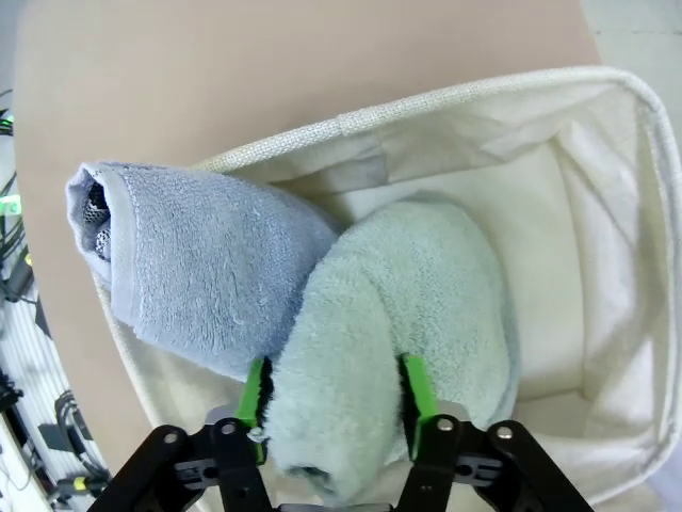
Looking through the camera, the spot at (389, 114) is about 13.5 cm away.
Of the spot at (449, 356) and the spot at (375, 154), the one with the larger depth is the spot at (375, 154).
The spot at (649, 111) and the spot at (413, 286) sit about 13.7 cm from each other.
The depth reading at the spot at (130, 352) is 17.1 cm.
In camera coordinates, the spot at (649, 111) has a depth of 12.5 cm.
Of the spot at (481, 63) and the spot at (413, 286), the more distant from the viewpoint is the spot at (481, 63).
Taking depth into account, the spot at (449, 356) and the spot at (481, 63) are 20.8 cm apart.
